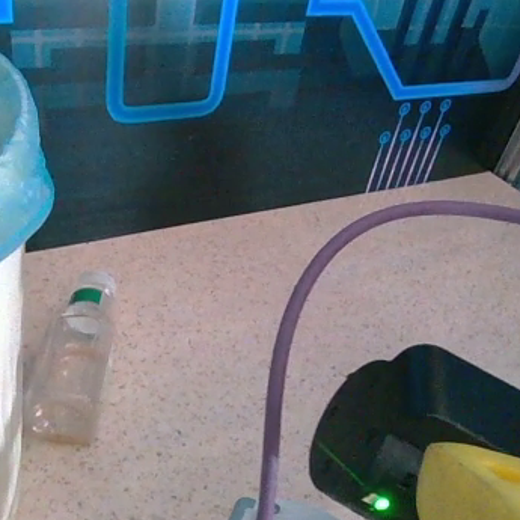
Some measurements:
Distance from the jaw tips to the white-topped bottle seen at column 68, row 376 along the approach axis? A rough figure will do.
30cm
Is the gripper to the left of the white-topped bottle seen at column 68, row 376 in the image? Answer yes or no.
no
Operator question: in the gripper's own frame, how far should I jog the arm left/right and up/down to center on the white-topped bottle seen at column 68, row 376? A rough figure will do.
left: 10cm, down: 22cm
